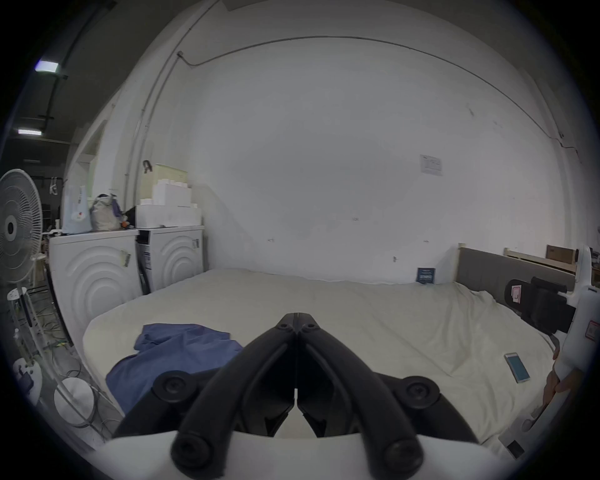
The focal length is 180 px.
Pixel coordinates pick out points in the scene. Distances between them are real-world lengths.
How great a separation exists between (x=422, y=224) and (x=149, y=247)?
6.269 ft

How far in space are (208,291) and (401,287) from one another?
1.22m

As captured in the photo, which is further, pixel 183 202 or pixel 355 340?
pixel 183 202

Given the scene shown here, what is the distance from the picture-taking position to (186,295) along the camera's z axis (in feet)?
2.53

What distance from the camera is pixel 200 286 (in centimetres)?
92.0

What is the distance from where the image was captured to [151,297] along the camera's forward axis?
65.9 cm

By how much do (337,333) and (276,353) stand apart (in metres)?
0.62

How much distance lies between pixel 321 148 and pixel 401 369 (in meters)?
1.42

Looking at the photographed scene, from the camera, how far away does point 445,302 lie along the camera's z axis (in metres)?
0.76

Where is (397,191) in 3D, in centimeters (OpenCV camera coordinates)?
(74.5, -37.7, 120.2)

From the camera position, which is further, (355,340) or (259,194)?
(259,194)

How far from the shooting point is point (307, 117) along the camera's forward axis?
4.122 ft

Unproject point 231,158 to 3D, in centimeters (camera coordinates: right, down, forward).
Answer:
(-61.9, -73.4, 140.0)

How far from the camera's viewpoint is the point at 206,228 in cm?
149.6

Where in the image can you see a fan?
(17, 232)

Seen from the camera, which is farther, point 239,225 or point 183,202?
point 239,225

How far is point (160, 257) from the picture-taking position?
2.961 ft

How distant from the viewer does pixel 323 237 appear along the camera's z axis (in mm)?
1319
